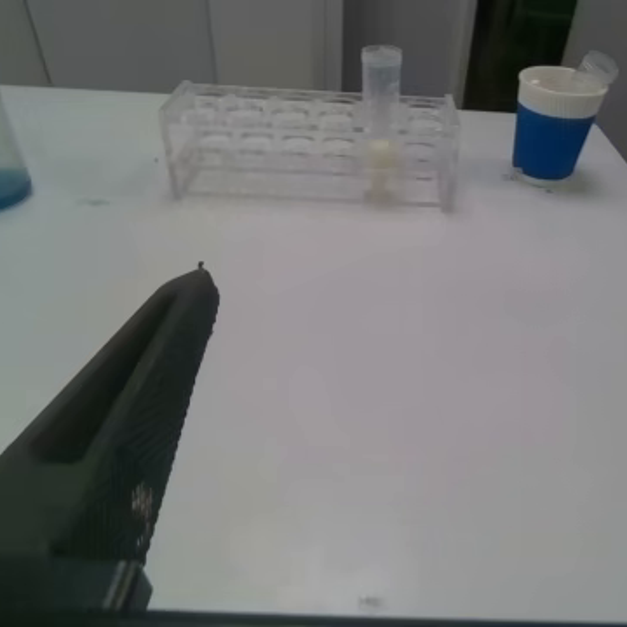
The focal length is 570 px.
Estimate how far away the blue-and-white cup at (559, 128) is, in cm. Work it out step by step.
Real span ≈ 10.1 cm
Edges: (555, 181), (564, 68)
Apparent span = √((564 − 555)² + (181 − 68)²) = 113 px
Distance from the camera = focal length × real span ÷ apparent span = 570 × 10.1 ÷ 113 = 50.9 cm
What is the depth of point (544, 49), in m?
2.368
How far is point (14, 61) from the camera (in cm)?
129.9
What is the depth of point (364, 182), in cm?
49.1
